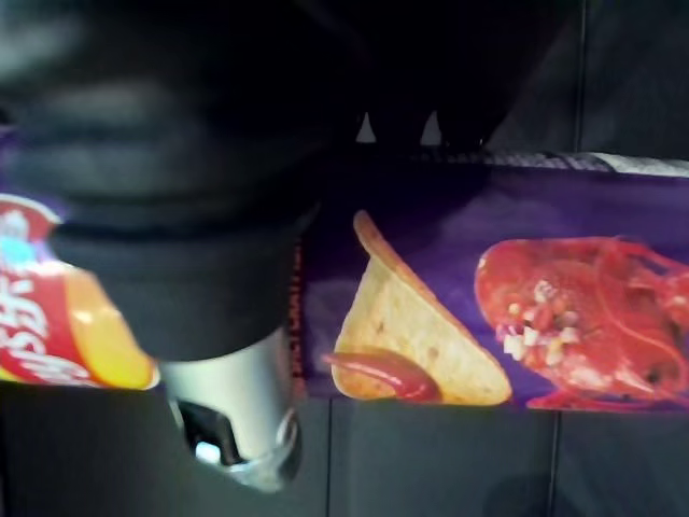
> Looking at this photo, what's the depth of the purple can located at (486,313)?
Around 3.1 inches
> From point (529,320), how far is point (490,169)?
Around 1.5 inches
> Give the depth of point (243,326) relative to the camera.
Around 2.4 inches
> So how far away from us is point (610,361) in this picture?
Around 3.2 inches
> How far is the purple can located at (486,313) from point (610,361)?
Around 1.4 inches
